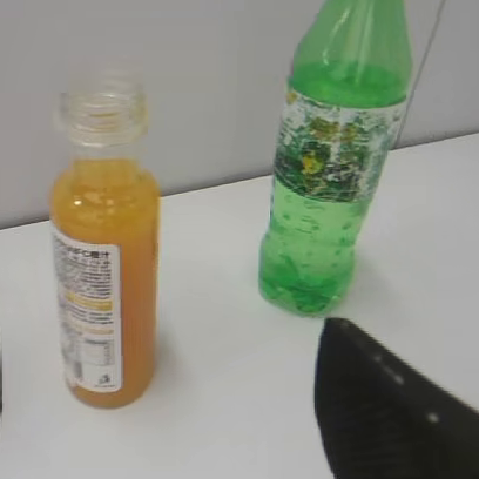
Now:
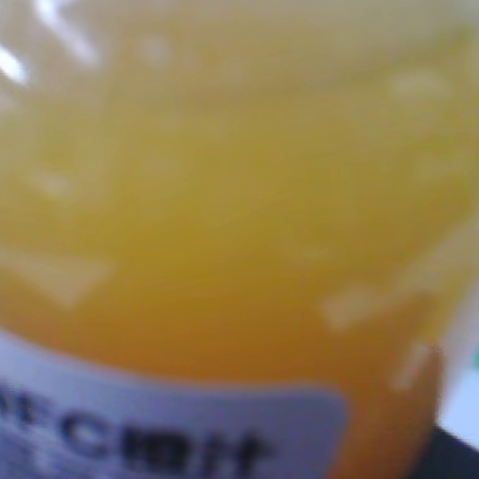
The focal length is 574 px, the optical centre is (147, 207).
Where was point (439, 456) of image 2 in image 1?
on the gripper
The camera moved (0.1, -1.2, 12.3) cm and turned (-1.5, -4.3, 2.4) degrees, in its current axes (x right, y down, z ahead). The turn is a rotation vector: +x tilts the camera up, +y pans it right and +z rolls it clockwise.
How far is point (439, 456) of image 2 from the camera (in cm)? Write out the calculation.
In image 1: it moves with the camera, so can't triangulate
Depth ~ 7.2 cm
